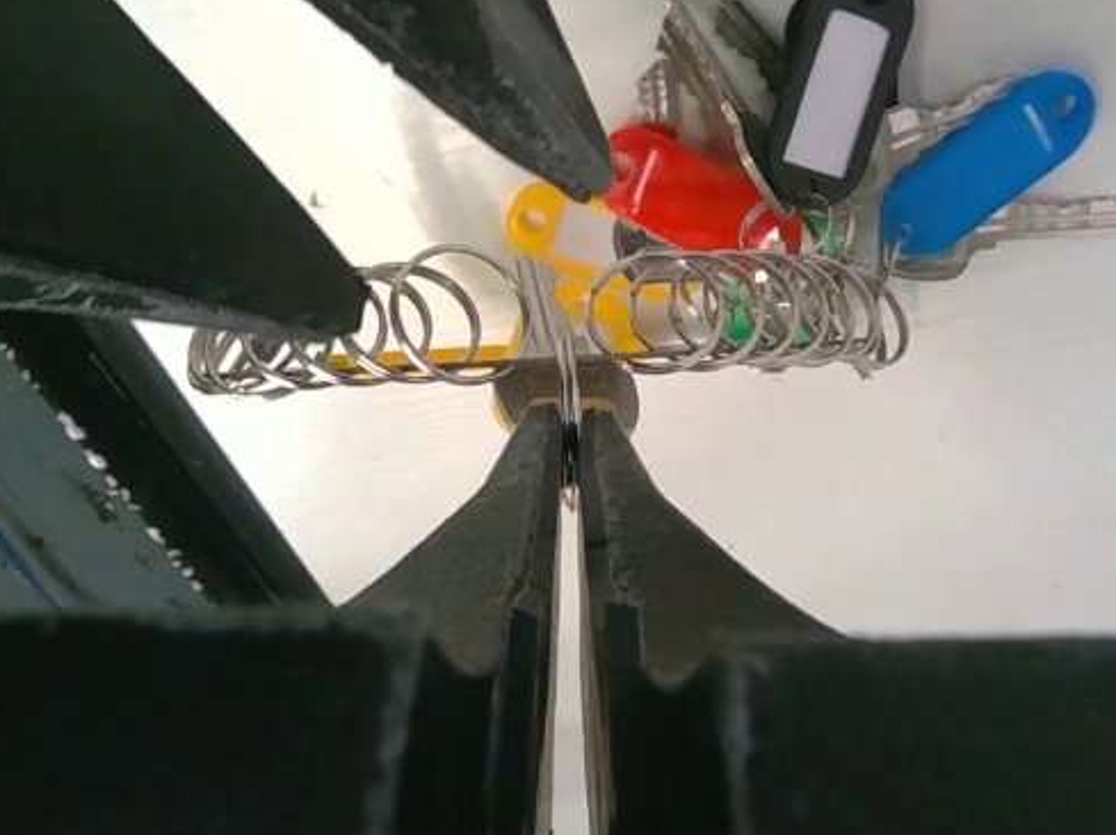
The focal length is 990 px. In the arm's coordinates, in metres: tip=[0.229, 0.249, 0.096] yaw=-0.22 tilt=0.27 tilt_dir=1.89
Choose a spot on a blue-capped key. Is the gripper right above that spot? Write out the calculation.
Blue-capped key: pixel (1019, 138)
Going straight down, the gripper lands at: (624, 157)
Error right in the picture ~ 0.080 m
Error up in the picture ~ 0.012 m
Picture right, in the arm's axes = (cos(yaw), sin(yaw)) = (cos(-0.22), sin(-0.22)) = (0.976, -0.218)
Picture up, in the arm's axes = (-sin(yaw), cos(yaw)) = (0.218, 0.976)
Move = error right * picture right + error up * picture up = 0.080 * (0.976, -0.218) + 0.012 * (0.218, 0.976) = (0.081, -0.006) m
New position = tip + move = (0.229, 0.249) + (0.081, -0.006) = (0.310, 0.243) m
Distance to move = sqrt(0.081**2 + (-0.006)**2) = 0.081 m
Lined up (within 0.02 m)? 0.081 >= 0.02, so no
